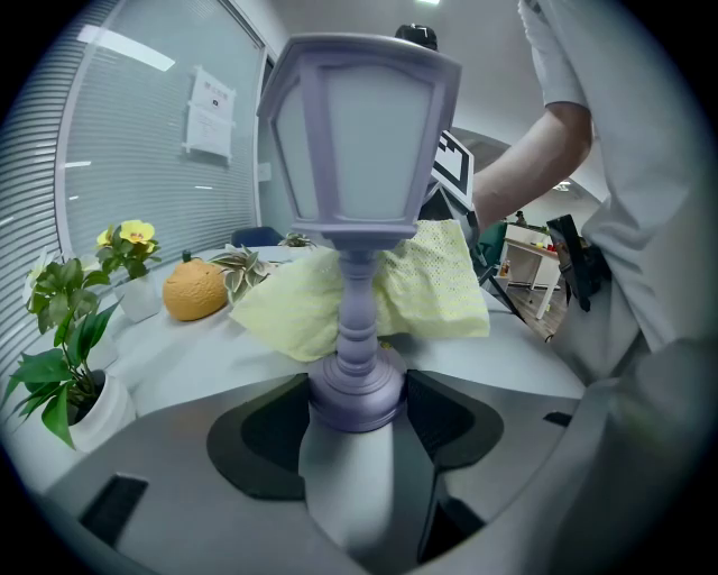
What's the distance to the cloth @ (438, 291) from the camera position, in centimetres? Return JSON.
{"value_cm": 9.7}

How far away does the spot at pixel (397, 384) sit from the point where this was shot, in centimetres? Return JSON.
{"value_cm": 10.7}

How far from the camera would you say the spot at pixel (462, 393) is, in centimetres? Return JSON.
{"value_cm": 5.7}

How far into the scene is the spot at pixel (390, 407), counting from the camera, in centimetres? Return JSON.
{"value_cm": 9.2}

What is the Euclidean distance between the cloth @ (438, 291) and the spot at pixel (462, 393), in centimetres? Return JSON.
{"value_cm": 5.8}

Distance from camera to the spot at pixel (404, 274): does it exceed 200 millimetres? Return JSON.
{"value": false}

